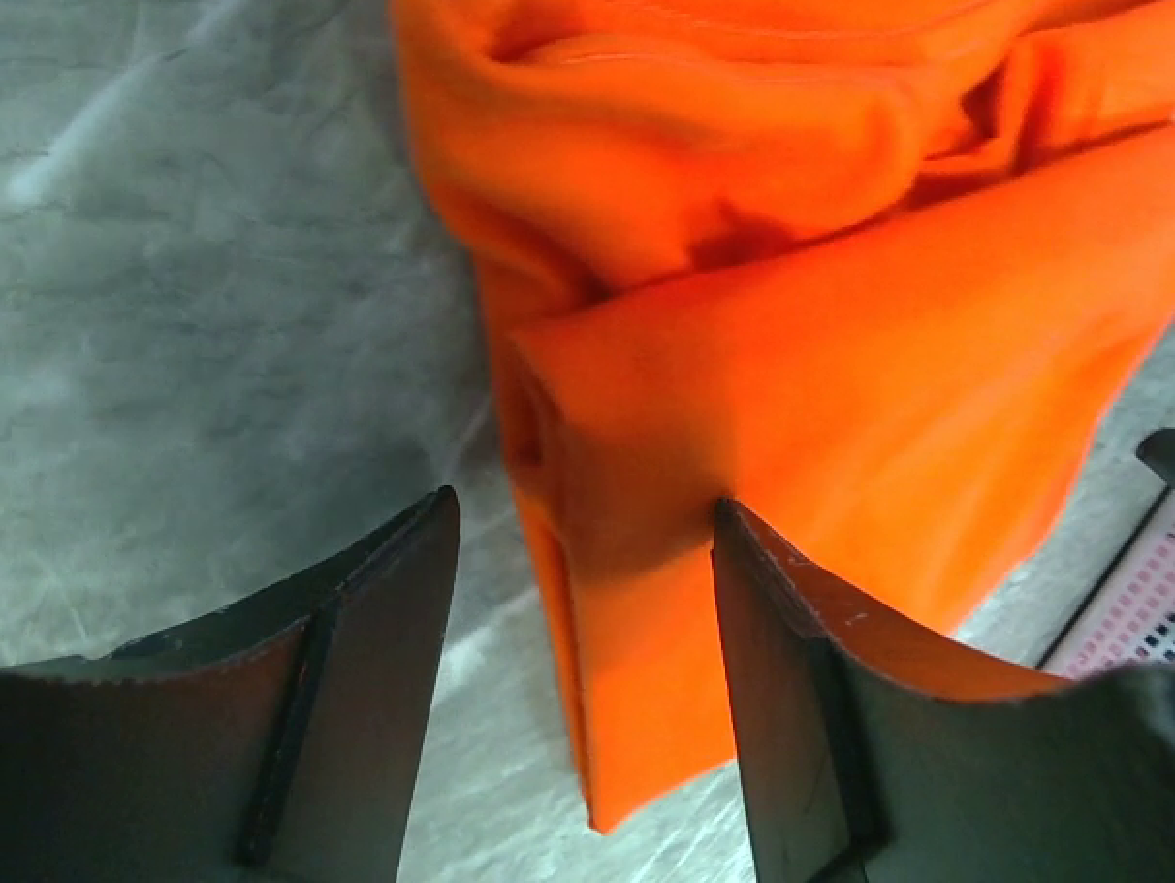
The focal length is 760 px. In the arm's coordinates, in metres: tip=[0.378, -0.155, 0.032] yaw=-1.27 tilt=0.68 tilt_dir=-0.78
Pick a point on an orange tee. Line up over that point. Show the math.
Orange tee: at (834, 231)
Spot straight below the gripper: (583, 512)
Gap right in the picture ≈ 0.058 m
Gap up in the picture ≈ 0.047 m
Picture right, in the arm's axes = (cos(yaw), sin(yaw)) = (cos(-1.27), sin(-1.27)) = (0.296, -0.955)
Picture up, in the arm's axes = (-sin(yaw), cos(yaw)) = (0.955, 0.296)
Move = gap right * picture right + gap up * picture up = 0.058 * (0.296, -0.955) + 0.047 * (0.955, 0.296) = (0.062, -0.041) m
Target = tip + move = (0.378, -0.155) + (0.062, -0.041) = (0.440, -0.196) m
Length of the move = sqrt(0.062^2 + (-0.041)^2) = 0.074 m
Lined up before the move (within 0.02 m)? 0.074 >= 0.02, so no
